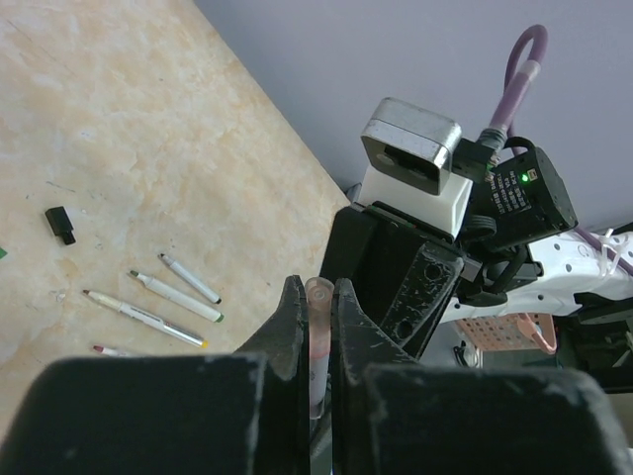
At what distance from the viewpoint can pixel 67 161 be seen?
1.199ft

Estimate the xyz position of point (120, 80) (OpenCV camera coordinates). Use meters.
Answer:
(-0.230, -0.180, 0.437)

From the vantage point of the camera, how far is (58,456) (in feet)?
0.099

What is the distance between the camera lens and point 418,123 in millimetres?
175

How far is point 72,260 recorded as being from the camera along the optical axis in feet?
1.127

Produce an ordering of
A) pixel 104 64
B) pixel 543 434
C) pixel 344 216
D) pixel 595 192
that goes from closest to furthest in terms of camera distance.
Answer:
pixel 543 434
pixel 344 216
pixel 104 64
pixel 595 192

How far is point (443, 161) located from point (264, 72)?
1.920 feet

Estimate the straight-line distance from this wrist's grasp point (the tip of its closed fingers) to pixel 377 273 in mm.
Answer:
74

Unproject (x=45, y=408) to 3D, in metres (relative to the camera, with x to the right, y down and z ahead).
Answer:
(-0.024, 0.015, 0.033)

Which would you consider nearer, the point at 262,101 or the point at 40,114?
the point at 40,114

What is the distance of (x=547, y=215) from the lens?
0.235 meters

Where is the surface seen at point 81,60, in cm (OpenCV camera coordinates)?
(-25.6, -18.9, 40.8)

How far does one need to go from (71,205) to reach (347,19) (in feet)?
1.538

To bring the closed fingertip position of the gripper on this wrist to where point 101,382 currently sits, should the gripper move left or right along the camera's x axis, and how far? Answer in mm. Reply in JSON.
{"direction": "left", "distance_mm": 20}

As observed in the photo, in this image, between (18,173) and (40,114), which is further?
(40,114)

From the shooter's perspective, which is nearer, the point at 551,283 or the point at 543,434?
the point at 543,434

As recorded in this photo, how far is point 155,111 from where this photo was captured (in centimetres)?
46.3

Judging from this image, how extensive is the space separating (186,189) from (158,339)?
17.9cm

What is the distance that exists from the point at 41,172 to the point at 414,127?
341 millimetres

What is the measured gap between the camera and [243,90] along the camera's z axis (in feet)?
1.983

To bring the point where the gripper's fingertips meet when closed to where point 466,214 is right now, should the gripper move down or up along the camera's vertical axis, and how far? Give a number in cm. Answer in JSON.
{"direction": "up", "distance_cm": 3.5}

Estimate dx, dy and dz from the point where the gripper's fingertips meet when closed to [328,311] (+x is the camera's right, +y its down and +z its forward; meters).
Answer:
(0.001, 0.001, -0.042)

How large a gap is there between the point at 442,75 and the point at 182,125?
40.3 centimetres

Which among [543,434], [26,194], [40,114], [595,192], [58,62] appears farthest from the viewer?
[595,192]

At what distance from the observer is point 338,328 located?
9.5 cm

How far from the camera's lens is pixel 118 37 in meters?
0.452

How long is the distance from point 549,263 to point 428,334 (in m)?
0.213
